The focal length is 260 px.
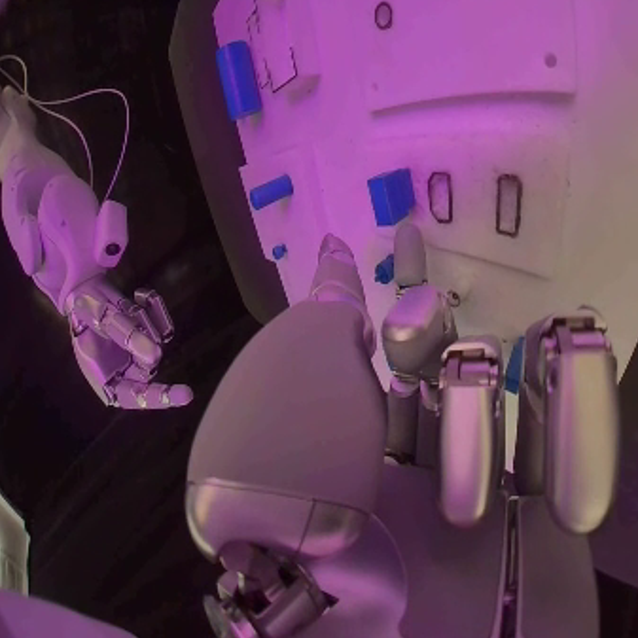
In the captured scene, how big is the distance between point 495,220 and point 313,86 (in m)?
0.144

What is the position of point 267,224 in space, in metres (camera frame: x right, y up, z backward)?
(-0.064, 0.091, -0.308)

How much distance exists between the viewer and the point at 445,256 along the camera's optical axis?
0.149 meters

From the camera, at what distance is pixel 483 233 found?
116 millimetres

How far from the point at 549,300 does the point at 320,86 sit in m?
0.183

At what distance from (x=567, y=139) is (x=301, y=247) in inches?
9.44

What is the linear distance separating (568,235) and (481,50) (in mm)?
80

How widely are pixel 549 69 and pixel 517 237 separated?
67 millimetres

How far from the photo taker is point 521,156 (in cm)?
8.3

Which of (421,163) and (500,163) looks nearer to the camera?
(500,163)

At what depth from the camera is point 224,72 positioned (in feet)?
0.620

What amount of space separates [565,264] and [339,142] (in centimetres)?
15.5

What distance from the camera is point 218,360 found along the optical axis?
96.7 centimetres

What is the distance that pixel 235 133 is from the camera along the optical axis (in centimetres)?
29.3

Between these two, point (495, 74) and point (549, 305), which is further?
point (549, 305)

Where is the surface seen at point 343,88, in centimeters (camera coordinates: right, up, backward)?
(1.1, 11.8, -14.1)

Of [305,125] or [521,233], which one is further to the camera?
[305,125]

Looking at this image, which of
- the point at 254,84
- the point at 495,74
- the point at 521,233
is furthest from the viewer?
the point at 254,84

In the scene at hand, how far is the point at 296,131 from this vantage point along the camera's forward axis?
198 mm

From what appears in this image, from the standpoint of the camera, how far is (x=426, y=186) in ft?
0.430

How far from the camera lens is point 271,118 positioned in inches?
8.49

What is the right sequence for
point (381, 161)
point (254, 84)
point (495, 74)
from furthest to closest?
point (254, 84)
point (381, 161)
point (495, 74)

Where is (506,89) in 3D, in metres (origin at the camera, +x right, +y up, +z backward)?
(0.073, 0.078, -0.072)
